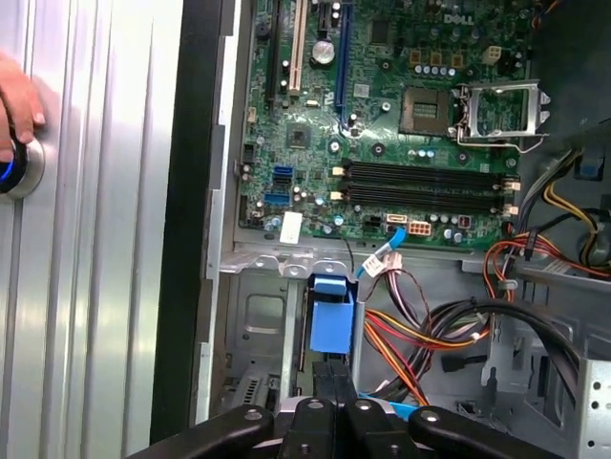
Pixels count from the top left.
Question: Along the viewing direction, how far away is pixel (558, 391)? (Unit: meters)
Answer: 0.31 m

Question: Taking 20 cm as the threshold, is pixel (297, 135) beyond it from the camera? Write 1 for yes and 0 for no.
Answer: 1

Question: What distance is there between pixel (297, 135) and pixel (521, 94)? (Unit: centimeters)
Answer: 20 cm

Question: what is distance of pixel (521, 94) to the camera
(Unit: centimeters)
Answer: 33 cm

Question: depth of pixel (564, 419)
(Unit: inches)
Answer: 10 in

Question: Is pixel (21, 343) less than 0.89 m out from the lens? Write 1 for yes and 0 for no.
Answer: 1

